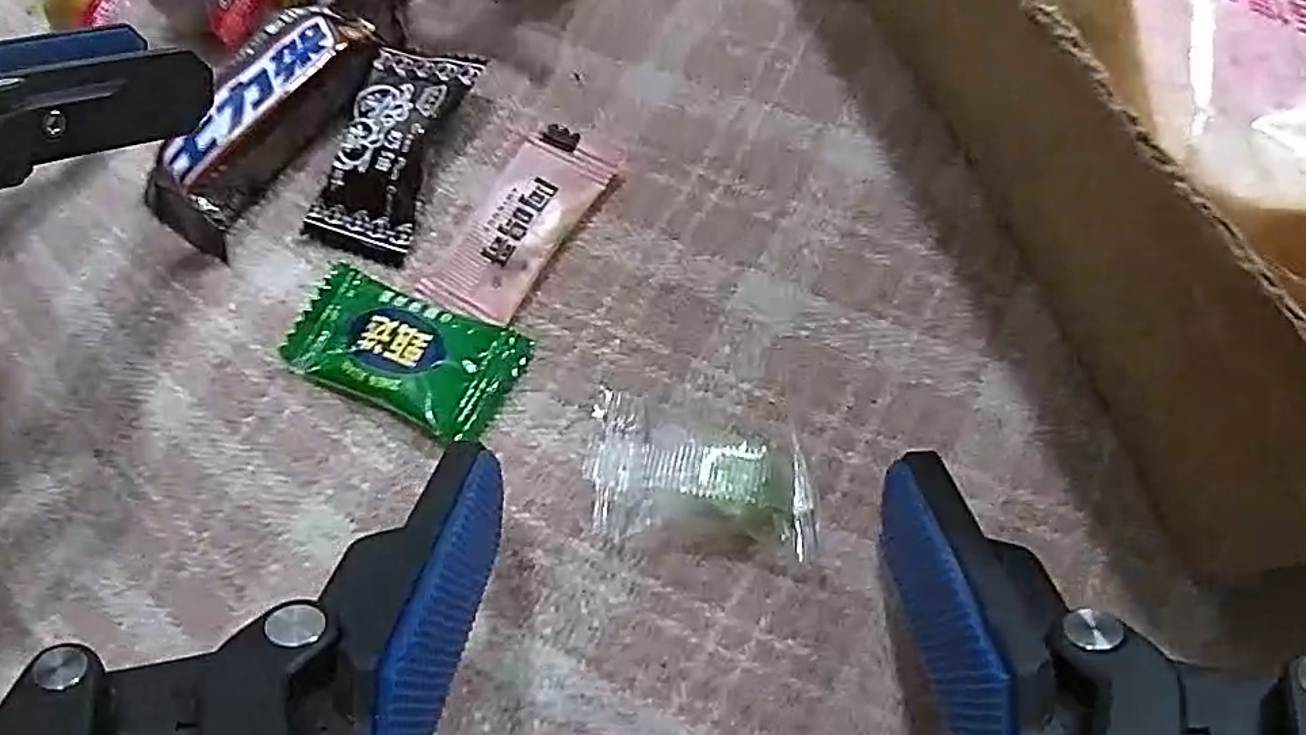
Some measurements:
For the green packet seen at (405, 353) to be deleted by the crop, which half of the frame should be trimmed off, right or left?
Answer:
left
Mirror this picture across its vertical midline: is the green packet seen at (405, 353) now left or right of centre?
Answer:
right
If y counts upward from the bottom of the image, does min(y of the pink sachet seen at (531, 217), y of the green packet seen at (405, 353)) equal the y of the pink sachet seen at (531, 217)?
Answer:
no
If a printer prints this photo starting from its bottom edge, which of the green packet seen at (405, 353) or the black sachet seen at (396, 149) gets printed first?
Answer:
the green packet
